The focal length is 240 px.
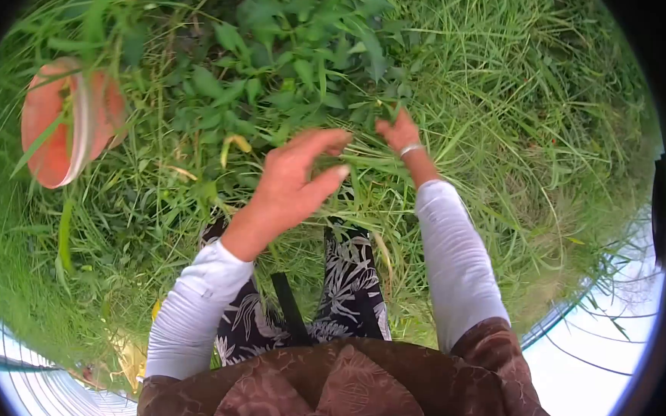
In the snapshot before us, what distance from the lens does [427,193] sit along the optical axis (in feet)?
1.084

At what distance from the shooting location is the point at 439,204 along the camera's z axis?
0.314 metres

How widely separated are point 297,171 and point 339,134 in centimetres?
6.1

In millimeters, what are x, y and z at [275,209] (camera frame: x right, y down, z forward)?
(-55, 1, 221)

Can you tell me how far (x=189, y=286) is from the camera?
22.1cm

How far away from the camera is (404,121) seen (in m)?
0.410

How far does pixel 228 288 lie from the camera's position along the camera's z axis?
22.9 centimetres

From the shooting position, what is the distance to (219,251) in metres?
0.229

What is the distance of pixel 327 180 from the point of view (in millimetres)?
230

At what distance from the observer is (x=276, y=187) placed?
217 millimetres

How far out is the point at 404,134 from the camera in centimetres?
40.3

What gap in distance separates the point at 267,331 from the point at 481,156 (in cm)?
69.2

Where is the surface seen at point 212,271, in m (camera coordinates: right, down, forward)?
(-0.127, 0.068, 0.219)

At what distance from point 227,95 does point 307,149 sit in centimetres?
17.6

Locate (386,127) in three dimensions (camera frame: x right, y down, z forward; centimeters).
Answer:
(10.1, -15.1, 41.5)
